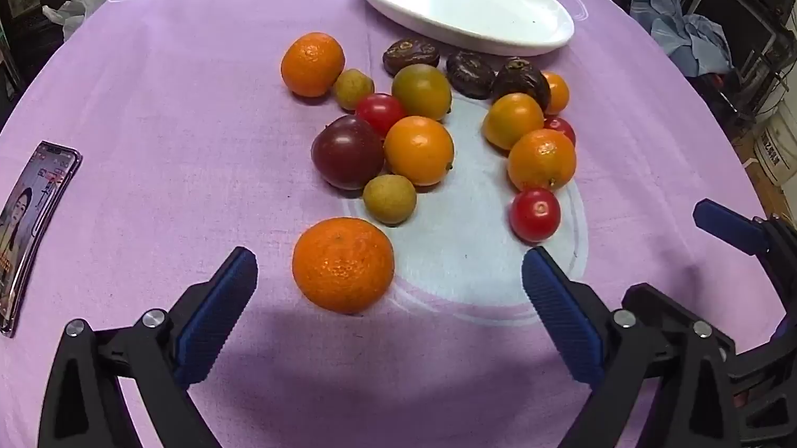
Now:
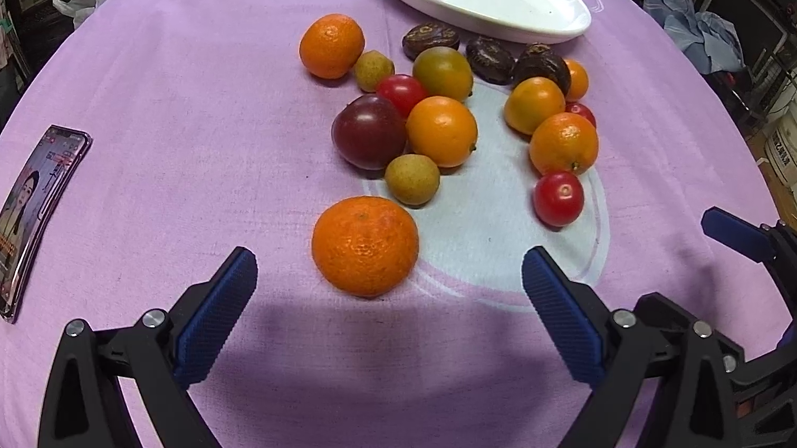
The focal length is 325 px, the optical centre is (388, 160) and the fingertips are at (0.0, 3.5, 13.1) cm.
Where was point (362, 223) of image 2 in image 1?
[339, 246]
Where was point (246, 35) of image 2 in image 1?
[232, 52]
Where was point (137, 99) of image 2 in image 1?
[124, 117]
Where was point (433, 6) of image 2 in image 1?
[414, 20]
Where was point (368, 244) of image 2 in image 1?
[344, 265]
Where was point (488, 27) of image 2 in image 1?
[469, 41]
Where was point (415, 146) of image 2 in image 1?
[393, 166]
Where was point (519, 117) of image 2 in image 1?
[497, 133]
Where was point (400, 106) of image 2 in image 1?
[377, 126]
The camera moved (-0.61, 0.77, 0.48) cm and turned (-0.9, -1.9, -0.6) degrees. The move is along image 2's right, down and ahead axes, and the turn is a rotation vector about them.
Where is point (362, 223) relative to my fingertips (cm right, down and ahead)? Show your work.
In image 1: (339, 246)
Lens distortion: too large to triangulate
Estimated depth ≈ 12.1 cm
Right of the camera = (x − centre x) × depth ÷ focal length = (362 − 388) × 12.1 ÷ 325 = -1.0 cm
Down from the camera = (y − centre y) × depth ÷ focal length = (223 − 160) × 12.1 ÷ 325 = 2.3 cm
Offset = (right, down, depth) − fingertips = (-1.0, 2.3, 12.1) − (0.0, 3.5, 13.1) = (-1.0, -1.2, -1.0) cm
Would the fingertips close on that exact spot? maybe
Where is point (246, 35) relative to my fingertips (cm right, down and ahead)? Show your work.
In image 1: (232, 52)
Lens distortion: too large to triangulate
Estimated depth ≈ 24.4 cm
Right of the camera ≈ -12.1 cm
Down from the camera ≈ -10.7 cm
Offset = (right, down, depth) − fingertips = (-12.1, -10.7, 24.4) − (0.0, 3.5, 13.1) = (-12.1, -14.2, 11.3) cm
Would the fingertips close on that exact spot? no
